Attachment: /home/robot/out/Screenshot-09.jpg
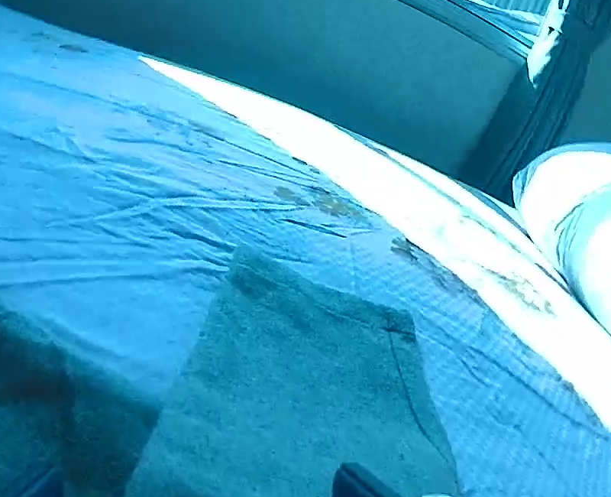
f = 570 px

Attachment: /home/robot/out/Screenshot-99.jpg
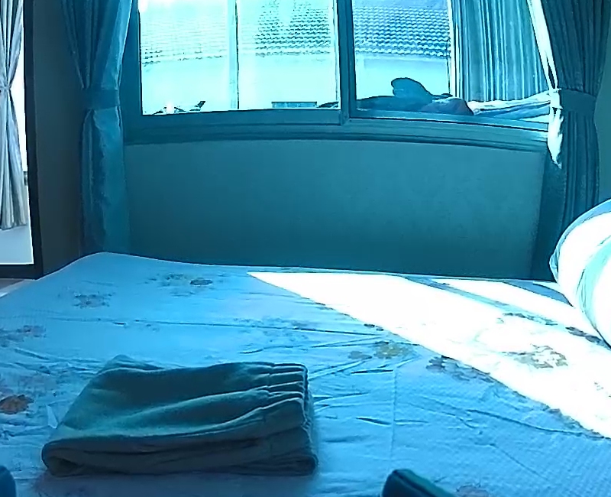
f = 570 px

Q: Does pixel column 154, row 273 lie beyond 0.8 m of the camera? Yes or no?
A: Yes.
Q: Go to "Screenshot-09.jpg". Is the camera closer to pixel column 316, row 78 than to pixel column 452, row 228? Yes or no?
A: No.
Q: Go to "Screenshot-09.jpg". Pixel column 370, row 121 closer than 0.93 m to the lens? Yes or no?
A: No.
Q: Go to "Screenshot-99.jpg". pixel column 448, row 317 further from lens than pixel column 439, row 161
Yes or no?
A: No.
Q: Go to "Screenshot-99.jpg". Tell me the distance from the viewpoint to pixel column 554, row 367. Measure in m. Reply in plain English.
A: 0.894 m, roughly.
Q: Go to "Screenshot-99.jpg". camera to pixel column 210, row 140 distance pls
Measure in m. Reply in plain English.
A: Roughly 2.063 m.
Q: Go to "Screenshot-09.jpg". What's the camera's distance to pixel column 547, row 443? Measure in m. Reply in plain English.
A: About 0.374 m from the camera.
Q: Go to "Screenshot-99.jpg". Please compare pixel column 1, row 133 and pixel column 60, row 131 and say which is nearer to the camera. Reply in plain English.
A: Pixel column 60, row 131 is closer.
